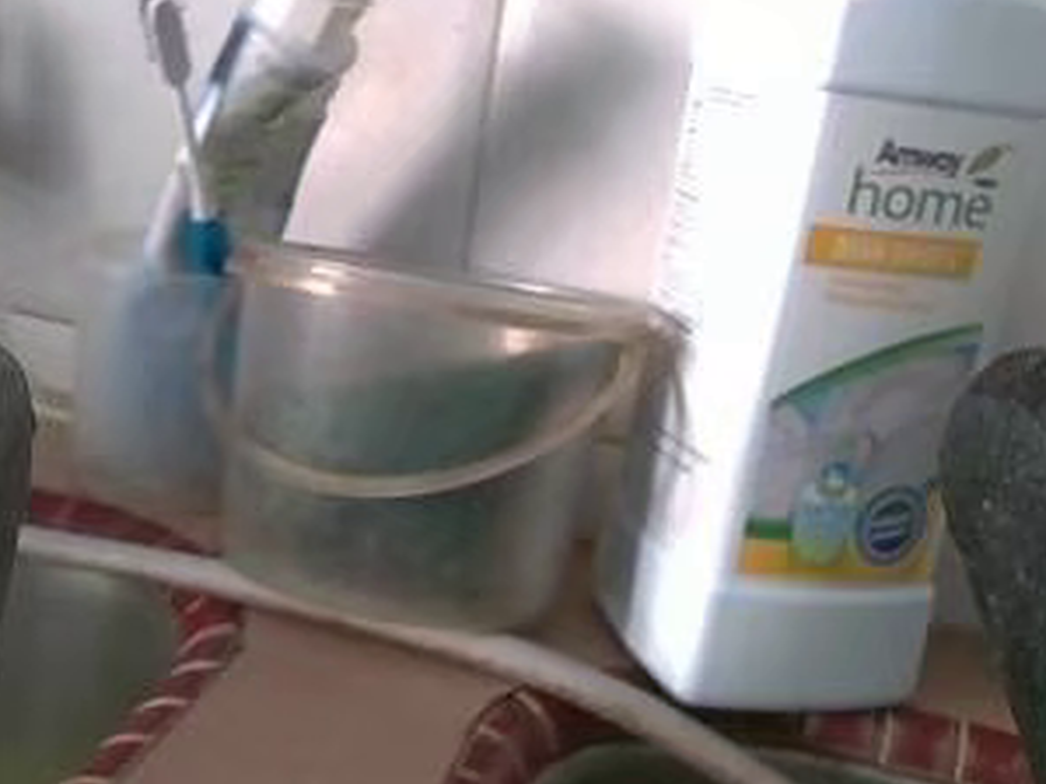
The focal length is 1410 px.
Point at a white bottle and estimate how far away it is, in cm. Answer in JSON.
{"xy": [876, 89], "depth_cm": 32.1}
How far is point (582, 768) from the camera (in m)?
0.356
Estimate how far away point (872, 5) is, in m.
0.317
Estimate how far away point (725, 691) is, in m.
0.359
